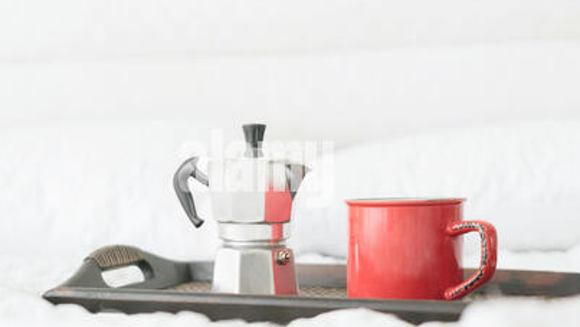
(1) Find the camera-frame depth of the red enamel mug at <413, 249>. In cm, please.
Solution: That's 72.2 cm.
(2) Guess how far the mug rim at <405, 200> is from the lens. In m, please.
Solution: It's roughly 0.723 m from the lens.
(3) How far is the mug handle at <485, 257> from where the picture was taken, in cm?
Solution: Looks like 70.2 cm.
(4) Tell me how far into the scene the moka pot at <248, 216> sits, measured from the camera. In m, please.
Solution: I'd estimate 0.770 m.
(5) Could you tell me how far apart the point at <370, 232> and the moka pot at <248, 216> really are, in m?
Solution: The distance is about 0.105 m.
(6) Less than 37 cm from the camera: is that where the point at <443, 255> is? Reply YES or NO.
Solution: NO
